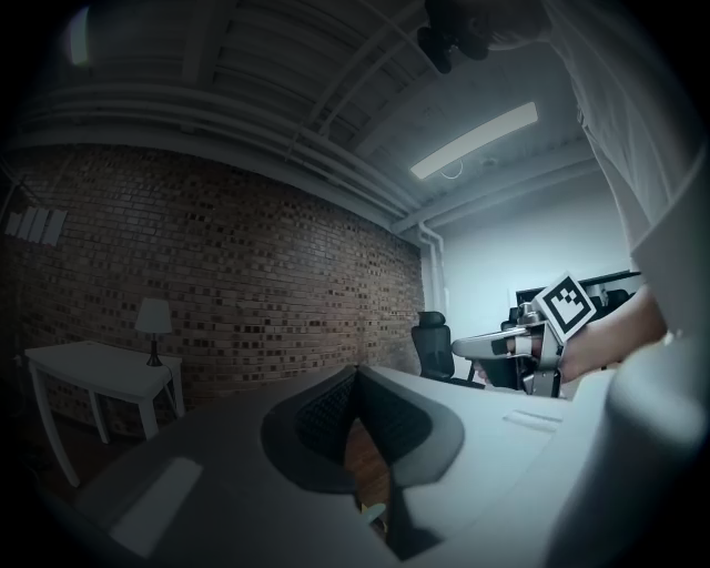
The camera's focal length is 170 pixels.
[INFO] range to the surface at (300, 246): 1.48 m
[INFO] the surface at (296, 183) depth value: 1.55 m
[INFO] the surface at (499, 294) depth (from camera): 1.80 m
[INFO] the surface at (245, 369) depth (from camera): 1.02 m
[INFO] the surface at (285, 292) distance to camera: 1.33 m
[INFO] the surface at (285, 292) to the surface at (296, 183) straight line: 1.14 m
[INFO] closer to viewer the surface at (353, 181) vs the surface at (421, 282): the surface at (353, 181)
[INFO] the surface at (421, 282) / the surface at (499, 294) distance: 1.24 m
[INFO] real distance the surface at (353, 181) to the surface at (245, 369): 2.21 m
